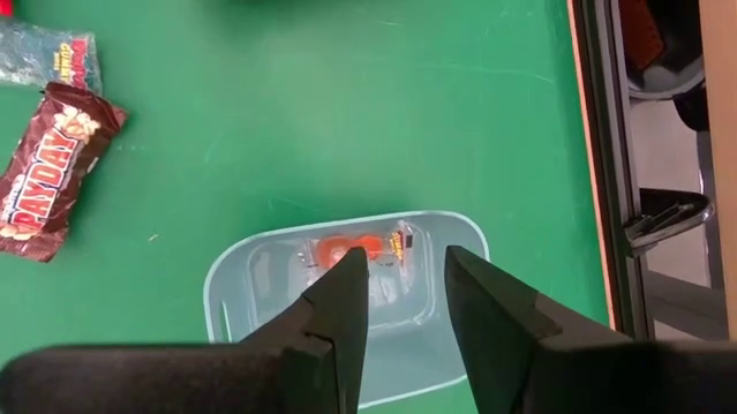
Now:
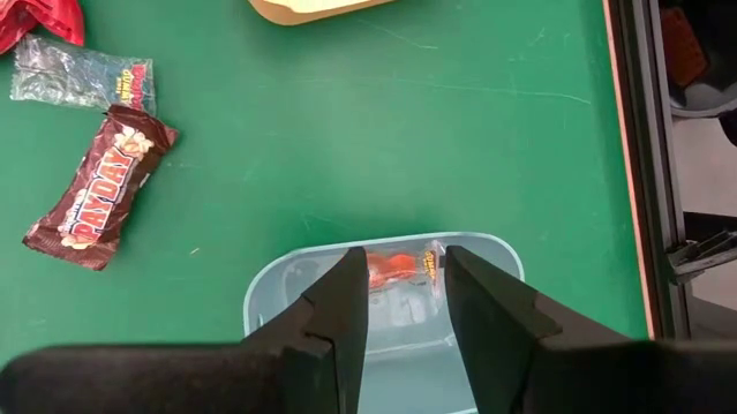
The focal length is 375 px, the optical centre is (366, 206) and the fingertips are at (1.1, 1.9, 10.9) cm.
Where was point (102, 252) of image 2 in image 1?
[48, 243]
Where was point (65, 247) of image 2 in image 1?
[5, 238]
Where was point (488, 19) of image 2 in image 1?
out of view
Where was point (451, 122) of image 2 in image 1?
[417, 100]
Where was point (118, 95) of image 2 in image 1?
[56, 72]
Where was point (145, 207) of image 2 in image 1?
[95, 193]
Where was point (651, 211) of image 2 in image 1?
[609, 189]
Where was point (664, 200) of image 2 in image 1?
[622, 177]
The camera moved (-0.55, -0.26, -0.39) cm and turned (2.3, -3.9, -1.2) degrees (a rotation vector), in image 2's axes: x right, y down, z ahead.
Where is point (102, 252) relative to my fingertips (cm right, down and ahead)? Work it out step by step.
Match in image 1: (48, 243)
Lens distortion: small
Corrected for the turn = (48, 243) rotated by (-2.3, 3.9, 1.2) degrees = (88, 250)
Parallax in x = 88 - 102 = -14 px
Pixels from centre = 88 - 366 = -278 px
Depth = (focal length · move right - pixels from centre · move ahead) / parallax = (375 · (-0.55) - (-278) · (-0.39)) / (-14) = (-206.25 - 108.42) / (-14) = -314.67 / (-14) = 22.5 cm
Right of the camera ≈ -16.1 cm
Down from the camera ≈ 2.8 cm
Offset = (right, down, depth) - fingertips = (-16.1, 2.8, 22.5) - (1.1, 1.9, 10.9) = (-17.2, 0.9, 11.6) cm
Between the fingers? no
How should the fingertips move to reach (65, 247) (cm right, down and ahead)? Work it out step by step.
Match in image 1: (5, 238)
Lens distortion: small
Corrected for the turn = (5, 238) rotated by (-2.3, 3.9, 1.2) degrees = (49, 244)
Parallax in x = 49 - 65 = -16 px
Pixels from centre = 49 - 366 = -317 px
Depth = (focal length · move right - pixels from centre · move ahead) / parallax = (375 · (-0.55) - (-317) · (-0.39)) / (-16) = (-206.25 - 123.63) / (-16) = -329.88 / (-16) = 20.6 cm
Right of the camera ≈ -16.8 cm
Down from the camera ≈ 2.3 cm
Offset = (right, down, depth) - fingertips = (-16.8, 2.3, 20.6) - (1.1, 1.9, 10.9) = (-17.9, 0.4, 9.7) cm
Between the fingers? no
